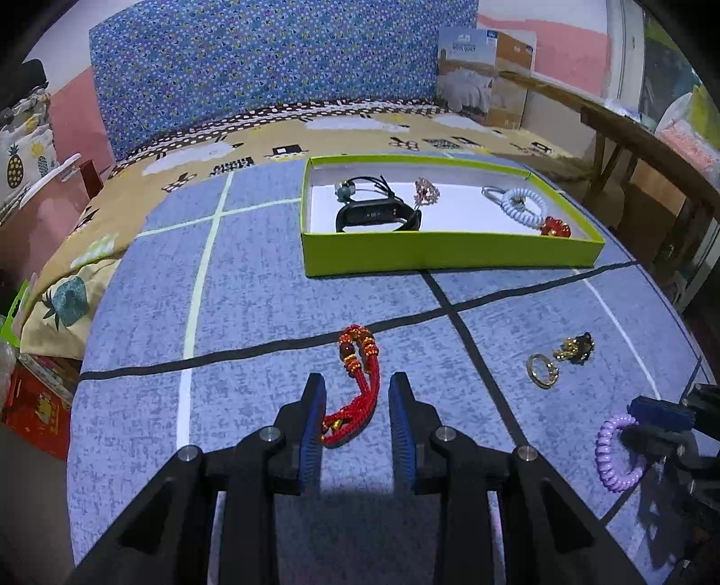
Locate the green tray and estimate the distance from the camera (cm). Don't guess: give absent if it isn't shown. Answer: 450,258, 17.8 centimetres
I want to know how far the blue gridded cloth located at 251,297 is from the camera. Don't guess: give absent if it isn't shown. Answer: Around 16.9 centimetres.
